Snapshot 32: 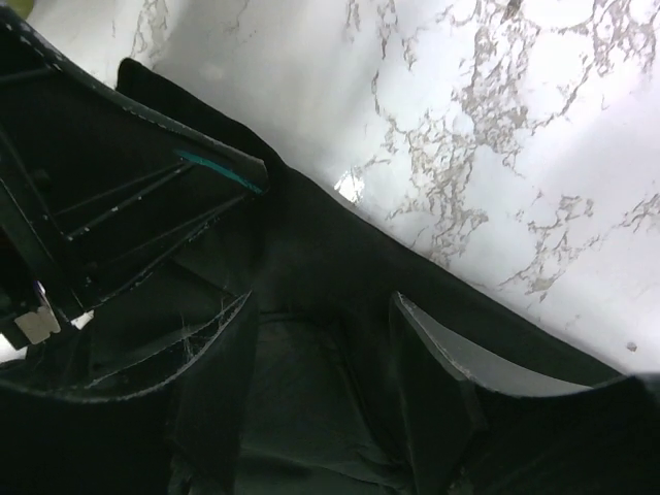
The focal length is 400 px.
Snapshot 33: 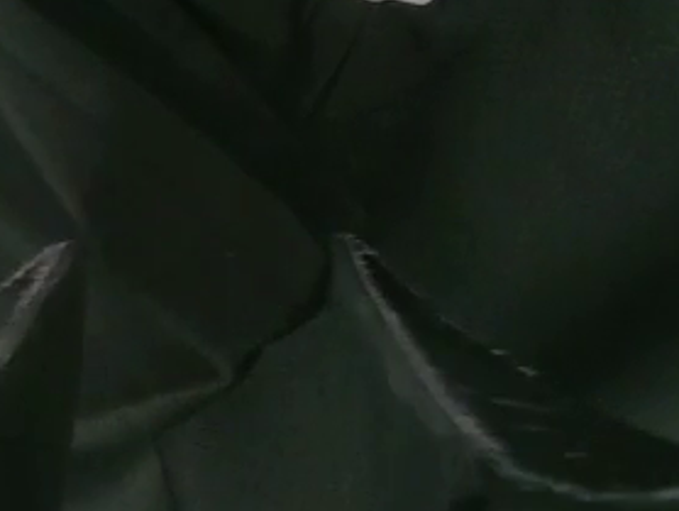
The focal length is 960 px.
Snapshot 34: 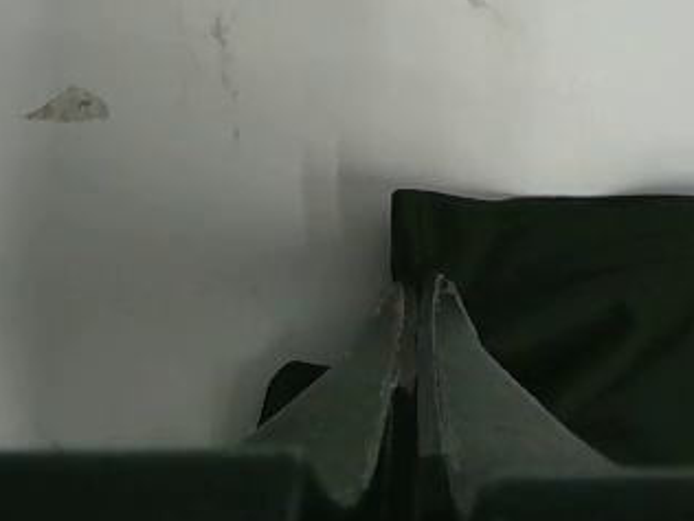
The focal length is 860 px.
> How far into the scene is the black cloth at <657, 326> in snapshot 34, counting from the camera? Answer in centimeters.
17.3
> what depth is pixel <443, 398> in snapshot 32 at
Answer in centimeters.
8.0
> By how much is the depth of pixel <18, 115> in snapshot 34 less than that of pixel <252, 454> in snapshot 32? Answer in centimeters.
5.4
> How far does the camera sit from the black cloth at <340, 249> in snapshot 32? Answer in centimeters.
16.8
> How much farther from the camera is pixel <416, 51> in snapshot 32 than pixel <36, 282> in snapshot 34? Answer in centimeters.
2.2
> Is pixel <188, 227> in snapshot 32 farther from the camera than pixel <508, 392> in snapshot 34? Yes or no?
yes
